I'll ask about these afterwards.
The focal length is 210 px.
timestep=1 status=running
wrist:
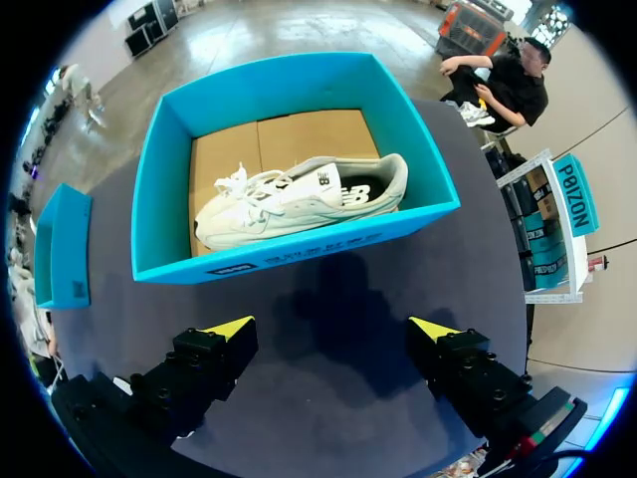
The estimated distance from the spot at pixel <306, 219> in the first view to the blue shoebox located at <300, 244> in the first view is 4.6 centimetres.
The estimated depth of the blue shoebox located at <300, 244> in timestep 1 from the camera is 18.6 centimetres.
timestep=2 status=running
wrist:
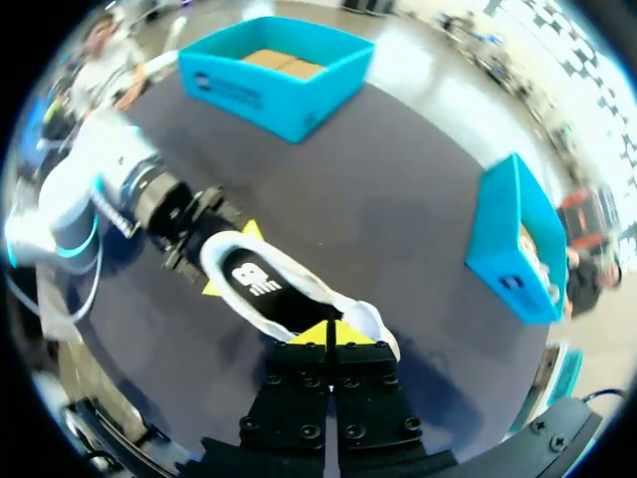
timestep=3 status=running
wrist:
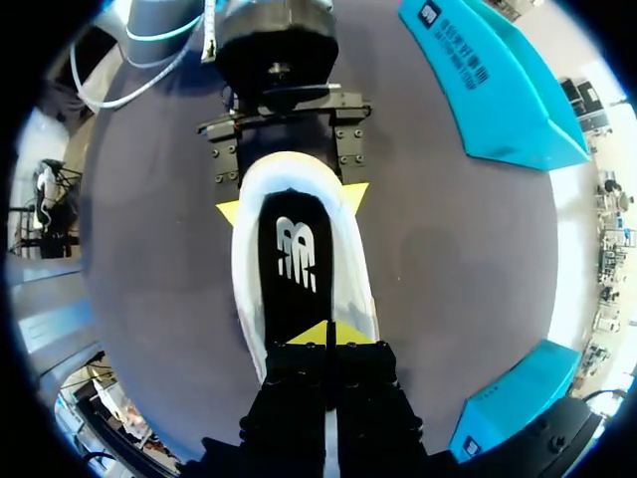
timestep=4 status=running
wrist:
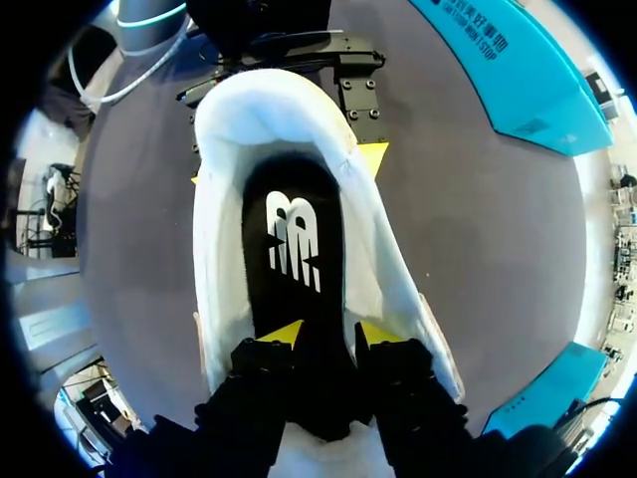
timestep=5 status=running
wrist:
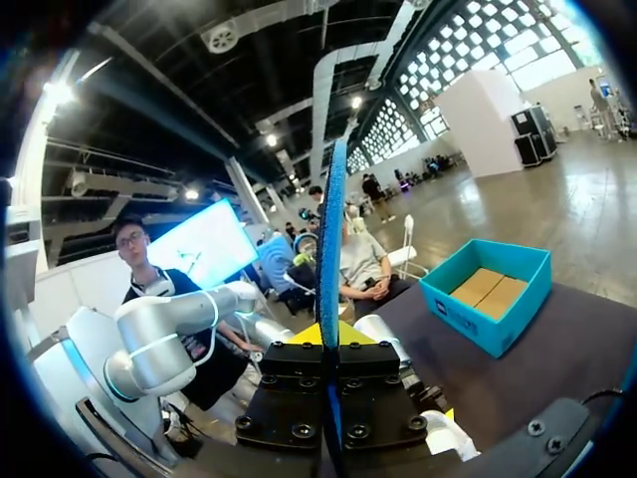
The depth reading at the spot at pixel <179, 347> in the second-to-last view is 15.5 centimetres.
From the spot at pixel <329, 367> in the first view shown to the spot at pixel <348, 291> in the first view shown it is 12.6 centimetres.
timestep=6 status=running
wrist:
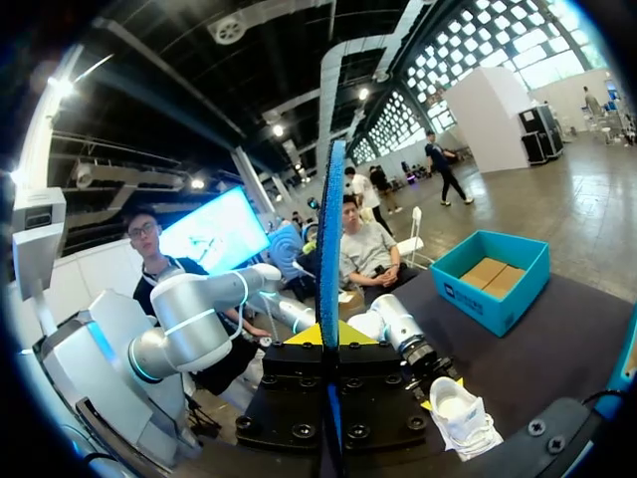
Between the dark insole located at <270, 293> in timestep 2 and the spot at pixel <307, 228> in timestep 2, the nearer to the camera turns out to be the dark insole located at <270, 293> in timestep 2.
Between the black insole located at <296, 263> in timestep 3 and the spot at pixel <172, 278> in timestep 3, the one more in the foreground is the black insole located at <296, 263> in timestep 3.
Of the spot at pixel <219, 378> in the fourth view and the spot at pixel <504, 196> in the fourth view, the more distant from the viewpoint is the spot at pixel <504, 196> in the fourth view.
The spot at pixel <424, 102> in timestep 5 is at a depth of 548.6 centimetres.
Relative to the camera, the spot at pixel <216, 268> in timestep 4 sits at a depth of 7.9 centimetres.
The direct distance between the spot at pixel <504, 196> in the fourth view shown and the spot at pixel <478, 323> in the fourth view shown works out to 13.8 centimetres.
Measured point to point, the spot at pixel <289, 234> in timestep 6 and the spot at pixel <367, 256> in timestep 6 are 184.4 centimetres apart.
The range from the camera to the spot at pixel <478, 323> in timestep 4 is 16.8 centimetres.
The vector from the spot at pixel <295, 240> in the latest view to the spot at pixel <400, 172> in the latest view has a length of 616.0 centimetres.
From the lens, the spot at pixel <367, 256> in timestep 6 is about 166.2 centimetres away.
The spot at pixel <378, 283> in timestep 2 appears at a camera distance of 32.9 centimetres.
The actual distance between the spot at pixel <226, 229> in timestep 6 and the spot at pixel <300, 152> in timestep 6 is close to 692.0 centimetres.
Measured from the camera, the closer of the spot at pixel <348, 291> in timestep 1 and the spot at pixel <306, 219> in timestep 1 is the spot at pixel <306, 219> in timestep 1.
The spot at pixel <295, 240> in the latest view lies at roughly 316.7 centimetres from the camera.
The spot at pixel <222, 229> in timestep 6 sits 169.5 centimetres from the camera.
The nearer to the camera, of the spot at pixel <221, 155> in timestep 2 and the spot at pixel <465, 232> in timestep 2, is the spot at pixel <221, 155> in timestep 2.
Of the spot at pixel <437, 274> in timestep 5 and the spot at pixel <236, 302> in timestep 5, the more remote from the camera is the spot at pixel <437, 274> in timestep 5.
